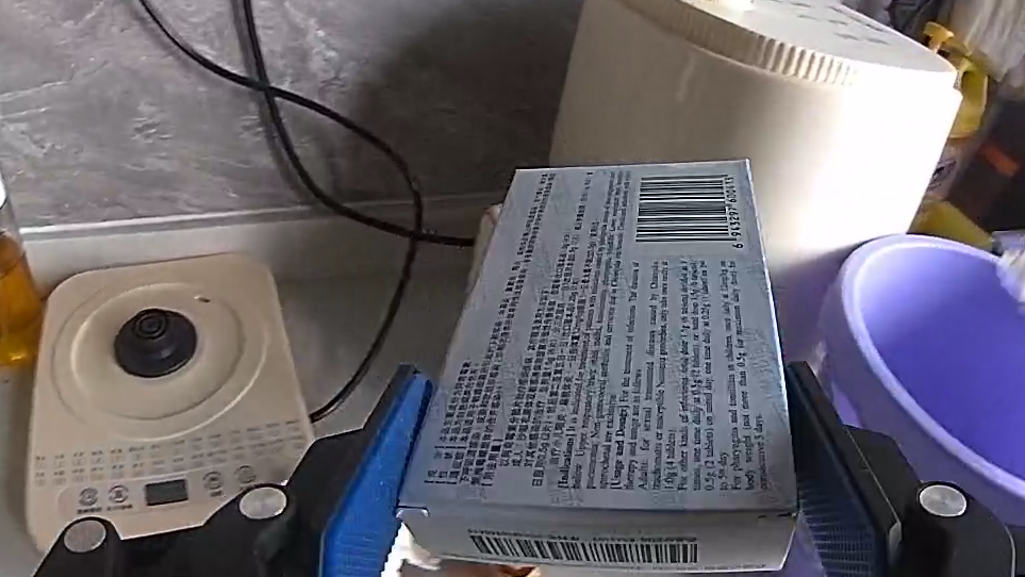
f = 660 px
i wonder if the box is wider than 10 centimeters
(Y/N)
N.
In terms of distance to the camera, which is greater: the purple bucket seen at column 933, row 360 or the box?
purple bucket
I'd like to know the distance between the purple bucket seen at column 933, row 360 and the box seen at column 609, row 412. (in cm) Digits only.
33.6
